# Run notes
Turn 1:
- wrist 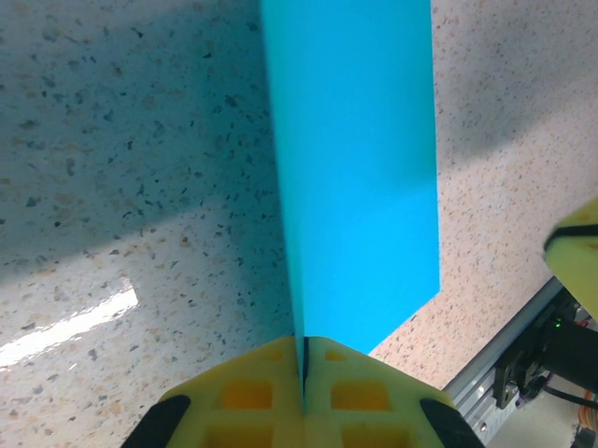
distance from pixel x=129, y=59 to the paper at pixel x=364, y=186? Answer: 11.2 cm or so.
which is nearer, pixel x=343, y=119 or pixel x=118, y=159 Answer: Pixel x=118, y=159 is closest.
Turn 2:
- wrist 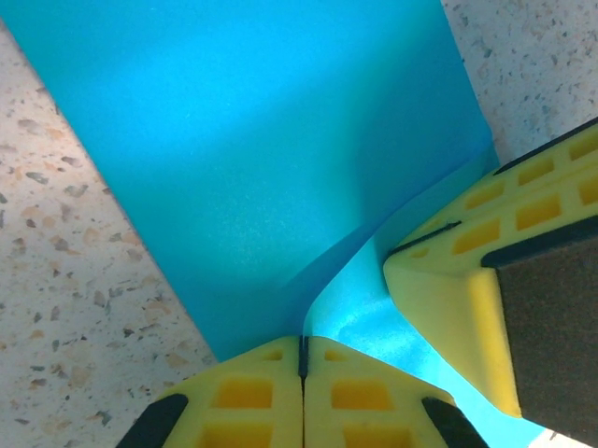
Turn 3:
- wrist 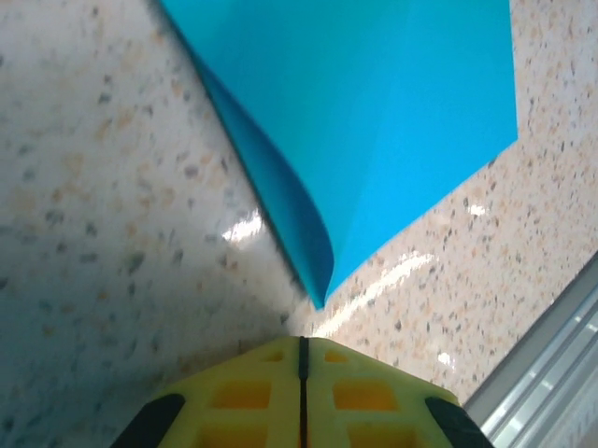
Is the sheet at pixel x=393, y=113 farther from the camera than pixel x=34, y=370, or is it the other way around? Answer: The sheet at pixel x=393, y=113 lies farther out.
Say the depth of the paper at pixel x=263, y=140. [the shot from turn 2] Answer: 8.8 cm from the camera.
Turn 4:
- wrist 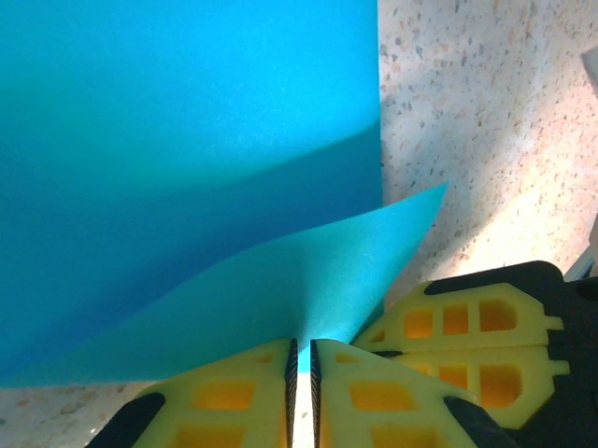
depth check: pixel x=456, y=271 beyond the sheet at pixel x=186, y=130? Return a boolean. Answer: True
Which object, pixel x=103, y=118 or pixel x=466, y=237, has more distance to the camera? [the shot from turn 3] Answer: Pixel x=466, y=237 lies farther out.
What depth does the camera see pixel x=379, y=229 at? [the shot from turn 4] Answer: It's roughly 9.7 cm from the lens.
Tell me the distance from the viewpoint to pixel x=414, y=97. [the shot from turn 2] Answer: Looks like 10.0 cm.
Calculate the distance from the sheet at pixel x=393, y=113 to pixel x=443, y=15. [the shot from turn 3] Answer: Roughly 3.0 cm.
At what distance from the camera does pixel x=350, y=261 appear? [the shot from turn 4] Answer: Pixel x=350, y=261 sits about 9.5 cm away.
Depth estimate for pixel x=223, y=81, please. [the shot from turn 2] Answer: Pixel x=223, y=81 sits about 8.5 cm away.
